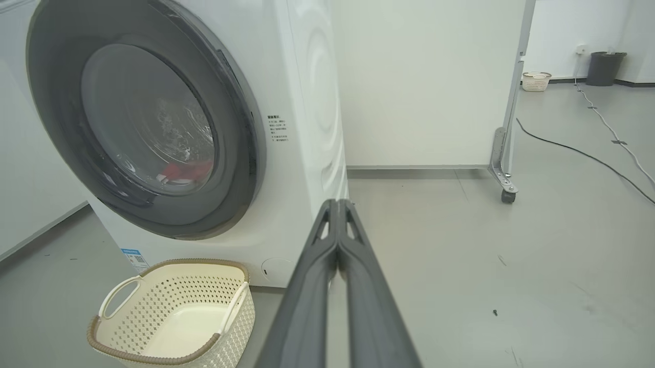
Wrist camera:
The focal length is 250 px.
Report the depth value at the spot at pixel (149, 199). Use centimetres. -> 52.0 centimetres or so.
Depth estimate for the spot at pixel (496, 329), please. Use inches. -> About 18.4 inches from the camera.
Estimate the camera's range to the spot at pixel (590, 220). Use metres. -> Around 0.670 metres.
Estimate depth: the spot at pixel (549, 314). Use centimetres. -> About 47.2 centimetres.
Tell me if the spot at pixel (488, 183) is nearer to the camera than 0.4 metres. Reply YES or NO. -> NO
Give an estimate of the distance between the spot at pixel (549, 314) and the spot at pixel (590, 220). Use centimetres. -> Somewhere around 39.7 centimetres.
